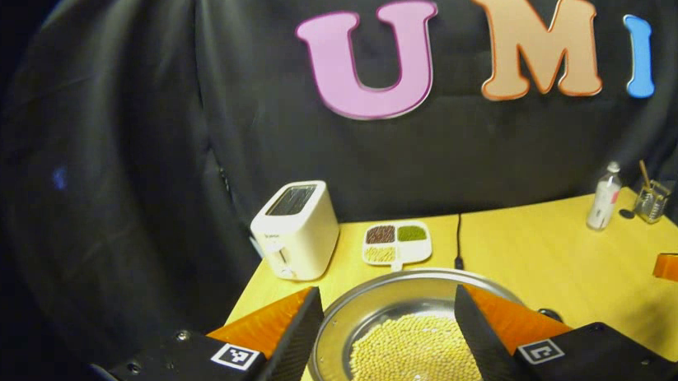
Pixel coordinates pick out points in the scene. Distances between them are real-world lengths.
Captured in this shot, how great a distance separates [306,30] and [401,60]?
0.718ft

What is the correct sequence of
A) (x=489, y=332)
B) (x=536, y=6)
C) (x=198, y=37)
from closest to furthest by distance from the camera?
(x=489, y=332) < (x=536, y=6) < (x=198, y=37)

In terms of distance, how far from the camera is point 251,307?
0.477 meters

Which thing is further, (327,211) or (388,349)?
(327,211)

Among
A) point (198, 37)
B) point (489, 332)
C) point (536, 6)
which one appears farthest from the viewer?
point (198, 37)

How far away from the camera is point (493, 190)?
56.6cm

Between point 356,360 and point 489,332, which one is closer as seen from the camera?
point 489,332

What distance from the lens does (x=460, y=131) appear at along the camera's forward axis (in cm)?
50.5

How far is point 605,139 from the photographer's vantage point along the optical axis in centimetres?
40.0

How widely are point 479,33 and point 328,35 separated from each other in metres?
0.308

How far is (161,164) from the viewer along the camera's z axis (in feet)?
1.841

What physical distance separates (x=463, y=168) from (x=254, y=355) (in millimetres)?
589

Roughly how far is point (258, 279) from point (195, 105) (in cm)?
52.6

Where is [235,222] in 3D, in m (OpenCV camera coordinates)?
(-0.326, 0.115, 0.772)

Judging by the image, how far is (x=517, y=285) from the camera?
37.2 cm

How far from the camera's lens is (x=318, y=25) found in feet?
1.477

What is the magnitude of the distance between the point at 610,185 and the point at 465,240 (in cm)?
37.3

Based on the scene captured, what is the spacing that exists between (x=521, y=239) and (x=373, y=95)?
48.9 centimetres

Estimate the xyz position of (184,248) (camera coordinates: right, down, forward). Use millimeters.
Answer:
(-441, 185, 632)

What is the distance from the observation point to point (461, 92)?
1.492 ft

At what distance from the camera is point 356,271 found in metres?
0.528

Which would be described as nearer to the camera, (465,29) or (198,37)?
(465,29)

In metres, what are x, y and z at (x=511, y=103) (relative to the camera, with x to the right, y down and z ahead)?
(0.354, -0.208, 0.436)
